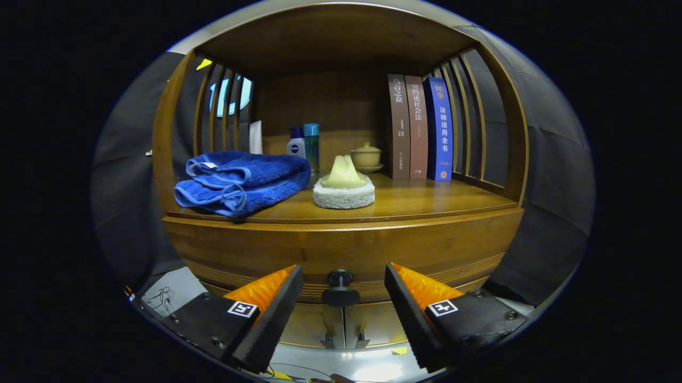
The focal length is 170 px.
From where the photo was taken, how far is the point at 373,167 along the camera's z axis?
1.300 feet

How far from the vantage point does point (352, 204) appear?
0.597 feet

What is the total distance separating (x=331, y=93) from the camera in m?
0.413

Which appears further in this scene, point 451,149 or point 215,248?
point 451,149

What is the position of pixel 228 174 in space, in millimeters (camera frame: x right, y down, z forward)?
(-151, -36, 188)

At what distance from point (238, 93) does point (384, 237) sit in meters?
0.501

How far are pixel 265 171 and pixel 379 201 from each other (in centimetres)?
14.6

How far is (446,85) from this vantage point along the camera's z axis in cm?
27.6

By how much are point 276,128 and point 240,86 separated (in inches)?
7.72

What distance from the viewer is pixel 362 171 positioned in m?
0.403

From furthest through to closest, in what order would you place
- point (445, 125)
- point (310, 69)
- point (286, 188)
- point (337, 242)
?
point (310, 69), point (445, 125), point (286, 188), point (337, 242)

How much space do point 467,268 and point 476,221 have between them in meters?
0.077

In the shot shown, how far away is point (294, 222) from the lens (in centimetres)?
15.9

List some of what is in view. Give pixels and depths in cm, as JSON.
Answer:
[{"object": "small white-and-blue bottle", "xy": [297, 144], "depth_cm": 40.9}, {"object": "saucer", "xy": [371, 169], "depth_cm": 39.7}, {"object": "warm brown cabinet", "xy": [341, 244], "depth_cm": 15.1}, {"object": "folded blue towel", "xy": [242, 181], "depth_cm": 17.8}]

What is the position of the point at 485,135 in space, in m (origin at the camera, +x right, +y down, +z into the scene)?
(0.258, -0.134, 0.220)

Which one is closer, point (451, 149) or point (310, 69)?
point (451, 149)

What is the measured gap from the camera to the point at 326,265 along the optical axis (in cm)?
15.6

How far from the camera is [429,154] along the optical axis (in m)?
0.327
